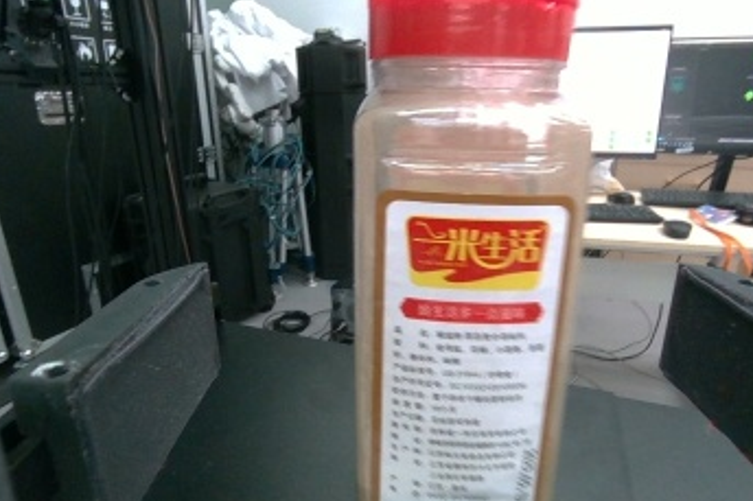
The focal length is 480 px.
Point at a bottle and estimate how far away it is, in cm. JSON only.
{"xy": [473, 143], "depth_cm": 12.7}
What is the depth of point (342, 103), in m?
2.303
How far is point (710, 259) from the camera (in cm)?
113.0
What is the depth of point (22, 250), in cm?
158.2
